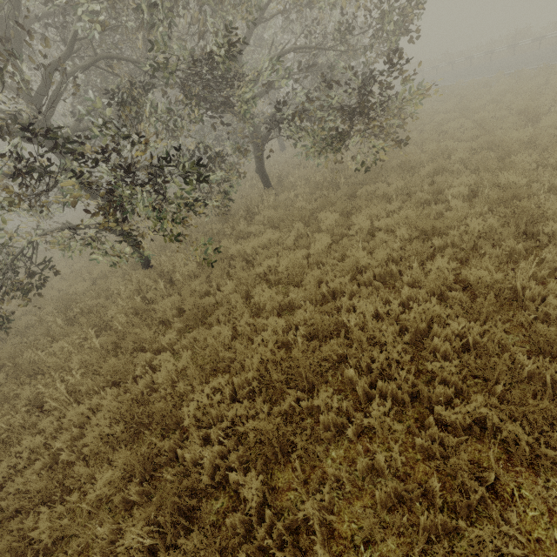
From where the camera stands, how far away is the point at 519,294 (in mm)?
4277

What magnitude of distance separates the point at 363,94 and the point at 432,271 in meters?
5.82

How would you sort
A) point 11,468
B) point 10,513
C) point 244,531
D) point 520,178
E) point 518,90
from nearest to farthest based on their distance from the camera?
point 244,531 → point 10,513 → point 11,468 → point 520,178 → point 518,90

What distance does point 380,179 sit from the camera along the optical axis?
9.82 metres

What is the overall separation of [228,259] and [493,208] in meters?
6.77

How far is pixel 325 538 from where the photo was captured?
274 centimetres

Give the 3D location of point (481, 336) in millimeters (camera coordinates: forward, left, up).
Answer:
(3900, -2846, -811)

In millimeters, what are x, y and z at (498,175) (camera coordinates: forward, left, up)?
(7379, -5822, 2733)

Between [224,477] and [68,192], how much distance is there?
5714mm

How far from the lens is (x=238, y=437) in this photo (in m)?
4.04

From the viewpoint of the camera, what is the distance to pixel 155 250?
1034 centimetres

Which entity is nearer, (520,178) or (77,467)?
(77,467)

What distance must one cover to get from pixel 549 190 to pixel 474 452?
6533 mm

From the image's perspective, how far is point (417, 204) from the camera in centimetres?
698

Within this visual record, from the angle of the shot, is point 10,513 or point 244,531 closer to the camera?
point 244,531

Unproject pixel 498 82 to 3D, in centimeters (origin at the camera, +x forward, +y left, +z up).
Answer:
(1691, -1334, 1191)

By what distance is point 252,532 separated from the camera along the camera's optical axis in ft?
10.1

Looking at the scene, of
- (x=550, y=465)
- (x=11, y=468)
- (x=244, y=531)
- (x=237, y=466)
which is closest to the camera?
(x=550, y=465)

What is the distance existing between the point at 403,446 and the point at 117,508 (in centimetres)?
384

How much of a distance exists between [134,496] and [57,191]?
11.1 meters

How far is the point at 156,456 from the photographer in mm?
4211

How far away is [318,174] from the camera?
11914 millimetres

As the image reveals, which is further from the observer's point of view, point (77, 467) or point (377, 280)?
point (377, 280)
